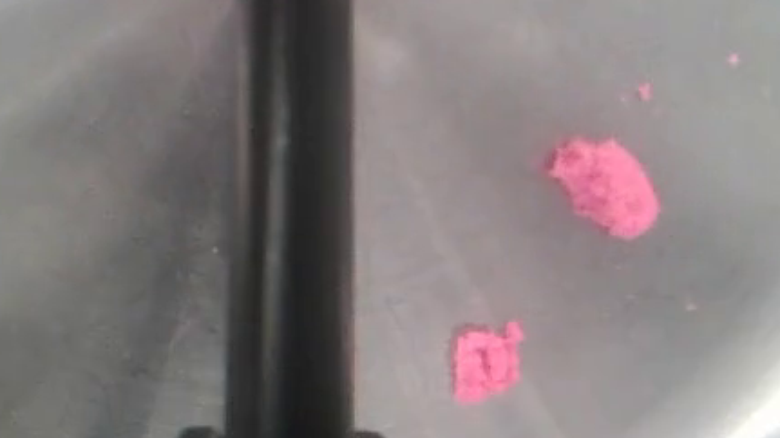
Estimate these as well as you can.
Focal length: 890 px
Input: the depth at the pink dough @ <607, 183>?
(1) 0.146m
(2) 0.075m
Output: (1)
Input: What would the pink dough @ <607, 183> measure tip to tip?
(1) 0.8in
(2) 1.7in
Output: (1)
